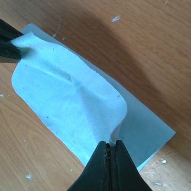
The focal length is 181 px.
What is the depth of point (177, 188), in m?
0.11
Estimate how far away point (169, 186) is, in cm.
11.4
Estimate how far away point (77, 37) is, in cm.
13.7
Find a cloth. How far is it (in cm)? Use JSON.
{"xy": [71, 96], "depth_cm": 14.0}
